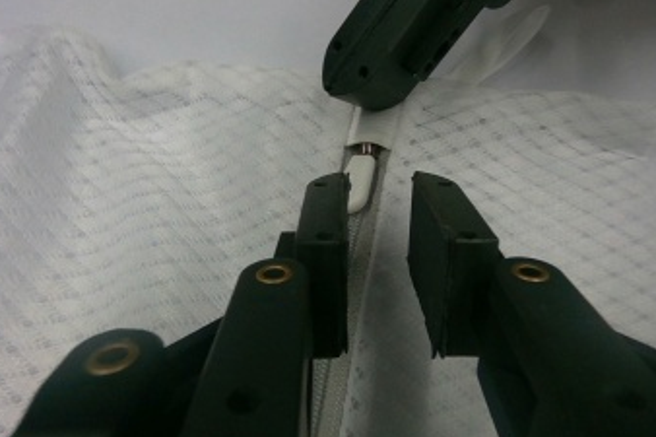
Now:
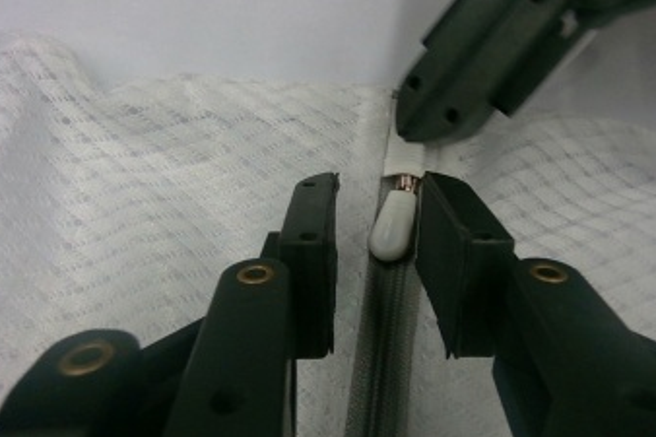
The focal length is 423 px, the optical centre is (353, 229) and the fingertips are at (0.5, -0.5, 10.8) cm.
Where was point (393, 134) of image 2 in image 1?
[356, 110]
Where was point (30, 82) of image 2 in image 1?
[60, 64]
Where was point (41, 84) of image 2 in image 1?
[69, 68]
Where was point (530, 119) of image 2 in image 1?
[485, 99]
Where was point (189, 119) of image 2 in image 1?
[190, 102]
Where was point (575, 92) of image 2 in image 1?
[531, 74]
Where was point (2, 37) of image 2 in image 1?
[46, 29]
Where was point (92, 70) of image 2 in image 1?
[112, 60]
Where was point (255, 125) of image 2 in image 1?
[246, 107]
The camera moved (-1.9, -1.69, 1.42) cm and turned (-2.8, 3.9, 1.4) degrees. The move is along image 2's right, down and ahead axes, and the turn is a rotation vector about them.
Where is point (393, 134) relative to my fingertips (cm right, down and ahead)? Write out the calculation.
Same point in image 1: (356, 110)
Lens distortion: small
Corrected for the turn = (356, 110) rotated by (2.8, -3.9, -1.4) degrees = (324, 87)
Parallax in x = 324 - 393 = -69 px
Pixels from centre = 324 - 353 = -29 px
Depth = (focal length · move right - pixels from centre · move ahead) / parallax = (423 · (-1.9) - (-29) · 1.42) / (-69) = (-803.7 - (-41.18)) / (-69) = -762.52 / (-69) = 11.1 cm
Right of the camera = (x - centre x) · depth / focal length = (393 - 353) · 11.1 / 423 = 1.0 cm
Down from the camera = (y - centre y) · depth / focal length = (134 - 229) · 11.1 / 423 = -2.5 cm
Offset = (right, down, depth) - fingertips = (1.0, -2.5, 11.1) - (0.5, -0.5, 10.8) = (0.5, -2.0, 0.3) cm
Between the fingers? no
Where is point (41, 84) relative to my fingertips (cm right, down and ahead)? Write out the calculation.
Same point in image 1: (69, 68)
Lens distortion: small
Corrected for the turn = (69, 68) rotated by (2.8, -3.9, -1.4) degrees = (14, 43)
Parallax in y = 43 - 84 = -41 px
Pixels from centre = 43 - 229 = -186 px
Depth = (focal length · move down - pixels from centre · move ahead) / parallax = (423 · (-1.69) - (-186) · 1.42) / (-41) = (-714.87 - (-264.12)) / (-41) = -450.75 / (-41) = 11.0 cm
Right of the camera = (x - centre x) · depth / focal length = (41 - 353) · 11.0 / 423 = -8.1 cm
Down from the camera = (y - centre y) · depth / focal length = (84 - 229) · 11.0 / 423 = -3.8 cm
Offset = (right, down, depth) - fingertips = (-8.1, -3.8, 11.0) - (0.5, -0.5, 10.8) = (-8.6, -3.3, 0.2) cm
Between the fingers? no
